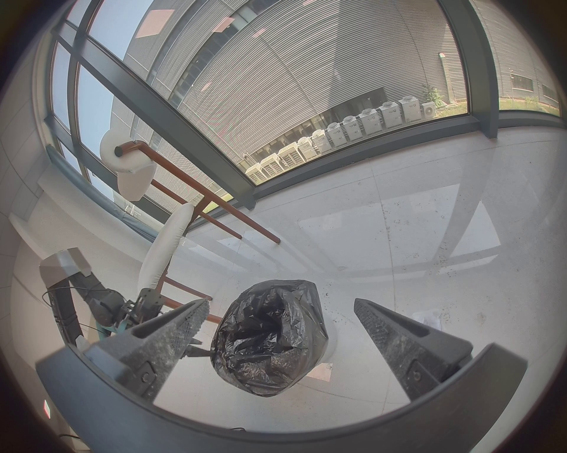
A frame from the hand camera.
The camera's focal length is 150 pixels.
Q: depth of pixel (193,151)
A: 29.5 inches
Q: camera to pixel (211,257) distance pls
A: 43.2 inches
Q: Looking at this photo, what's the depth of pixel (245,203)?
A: 41.0 inches
